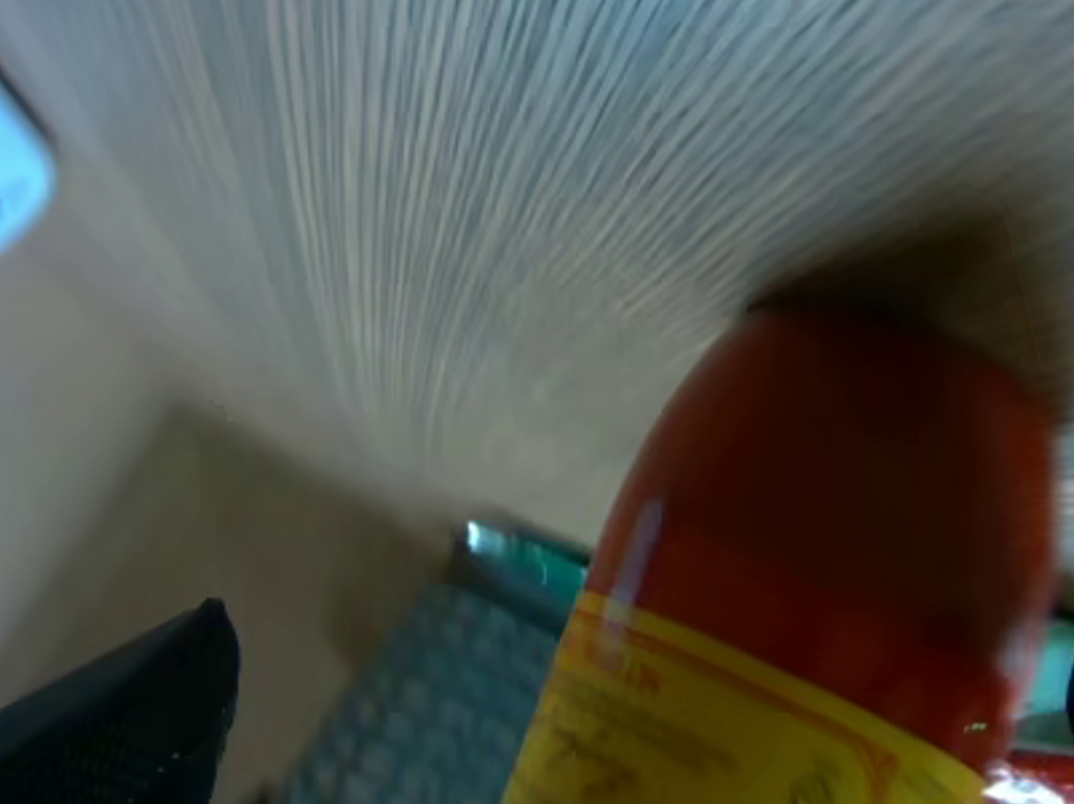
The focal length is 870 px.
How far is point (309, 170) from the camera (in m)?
0.17
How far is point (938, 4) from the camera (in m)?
0.07
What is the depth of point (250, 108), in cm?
15.4
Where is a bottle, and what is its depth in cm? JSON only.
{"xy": [802, 641], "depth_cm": 9.8}
